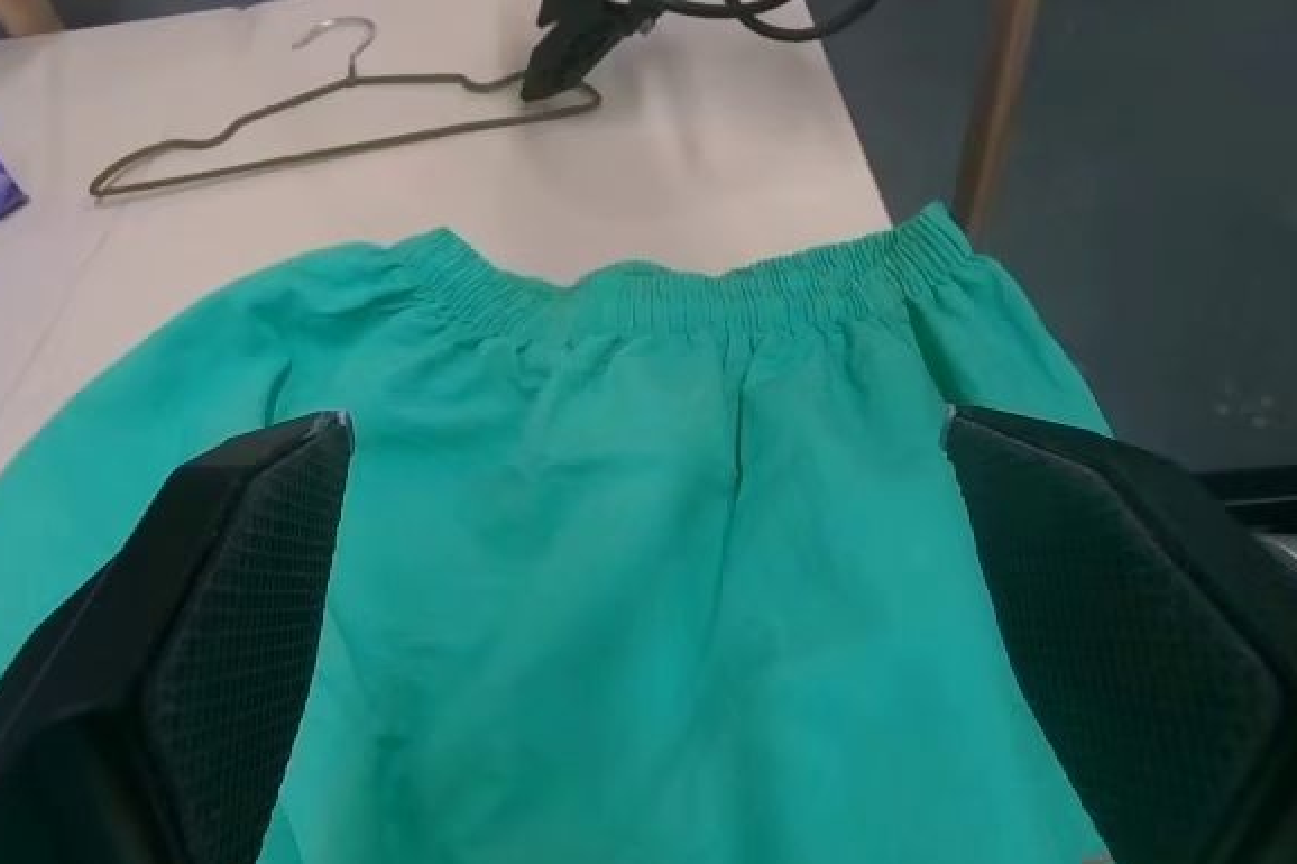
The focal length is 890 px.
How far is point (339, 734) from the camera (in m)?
0.232
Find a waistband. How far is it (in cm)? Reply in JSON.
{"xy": [820, 288], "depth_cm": 31.9}
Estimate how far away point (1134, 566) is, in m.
0.071
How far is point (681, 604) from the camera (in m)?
0.247
